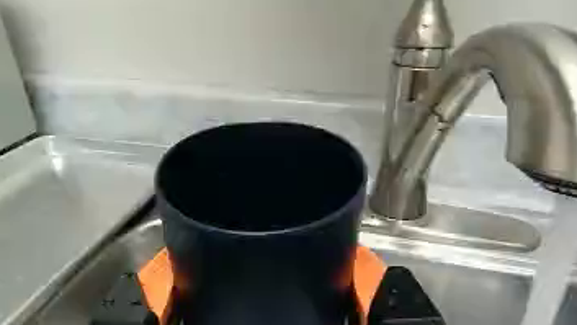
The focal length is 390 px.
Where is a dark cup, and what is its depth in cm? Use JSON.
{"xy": [262, 200], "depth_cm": 19.0}
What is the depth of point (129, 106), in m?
0.526
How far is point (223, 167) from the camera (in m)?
0.175
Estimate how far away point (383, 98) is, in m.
0.448
